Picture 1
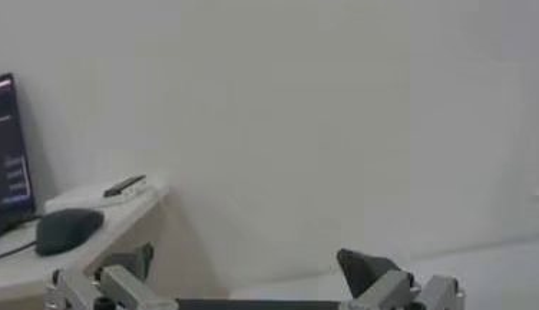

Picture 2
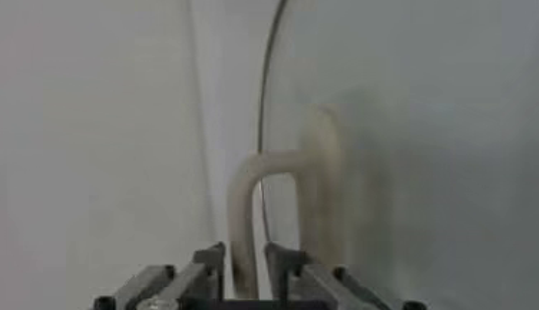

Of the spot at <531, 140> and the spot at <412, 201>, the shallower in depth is the spot at <531, 140>.
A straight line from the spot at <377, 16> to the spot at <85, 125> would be fifteen inches long.
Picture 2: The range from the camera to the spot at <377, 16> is eight inches.
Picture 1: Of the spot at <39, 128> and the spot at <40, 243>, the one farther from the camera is the spot at <39, 128>.
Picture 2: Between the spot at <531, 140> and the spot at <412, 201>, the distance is three inches.
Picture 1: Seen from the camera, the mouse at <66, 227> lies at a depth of twenty-two inches.
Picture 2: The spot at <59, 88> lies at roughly nineteen inches from the camera.
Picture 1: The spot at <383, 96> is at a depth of twenty-nine inches.
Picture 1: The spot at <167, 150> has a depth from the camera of thirty-one inches.
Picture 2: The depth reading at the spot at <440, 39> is seven inches.
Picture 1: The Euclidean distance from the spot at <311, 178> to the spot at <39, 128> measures twenty inches.
